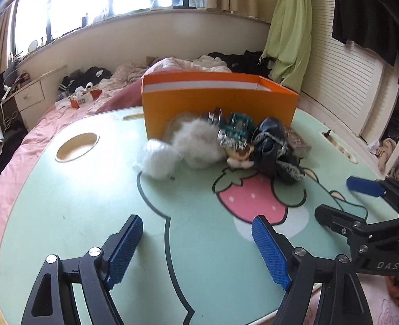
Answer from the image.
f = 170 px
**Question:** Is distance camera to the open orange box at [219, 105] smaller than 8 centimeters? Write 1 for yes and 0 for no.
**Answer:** 0

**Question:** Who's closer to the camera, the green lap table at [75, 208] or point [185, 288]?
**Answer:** point [185, 288]

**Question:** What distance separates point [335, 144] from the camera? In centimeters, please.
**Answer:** 26.0

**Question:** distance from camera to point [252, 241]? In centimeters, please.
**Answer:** 12.7

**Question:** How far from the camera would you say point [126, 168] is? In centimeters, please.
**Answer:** 17.5

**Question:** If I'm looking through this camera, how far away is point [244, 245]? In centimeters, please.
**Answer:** 12.4

